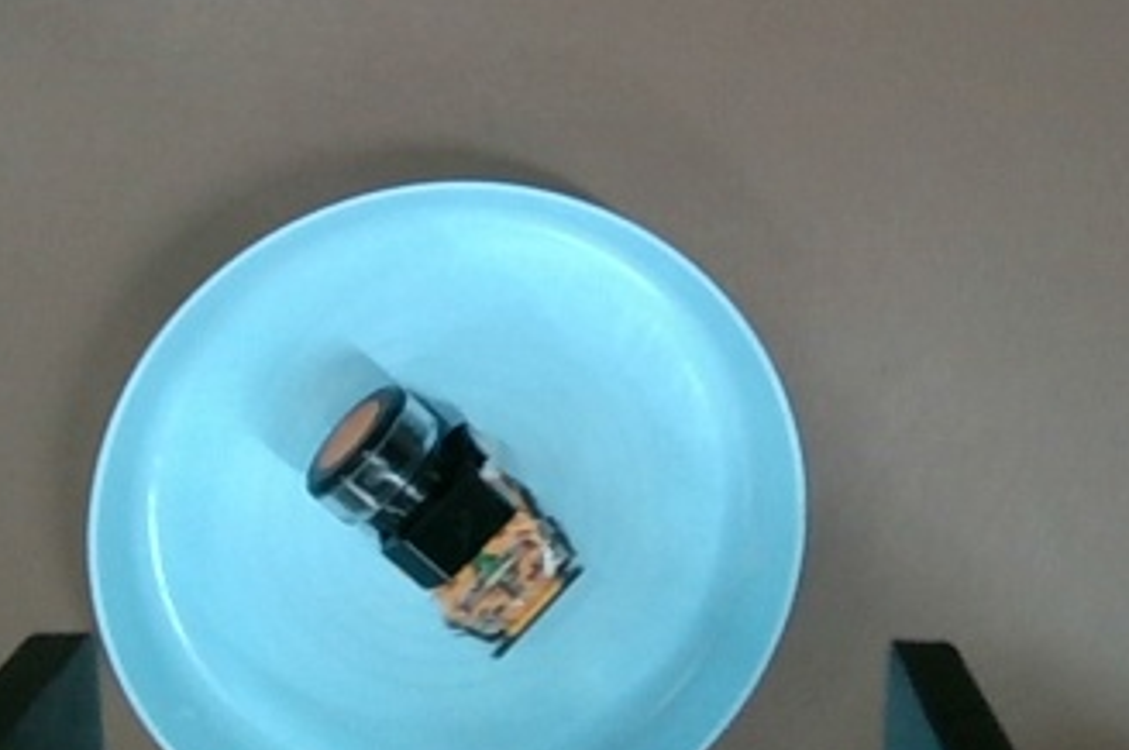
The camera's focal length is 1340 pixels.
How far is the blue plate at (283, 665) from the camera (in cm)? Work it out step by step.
Real size ≈ 18.6 cm
Edge pixels: (125, 686), (769, 364)
Size in the image = √((769 − 125)² + (686 − 364)²) = 720 px
Depth = focal length × real size / size in the image = 1340 × 18.6 / 720 = 34.6 cm
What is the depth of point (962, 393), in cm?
38.8
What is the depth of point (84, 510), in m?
0.349
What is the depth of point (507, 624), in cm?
34.2
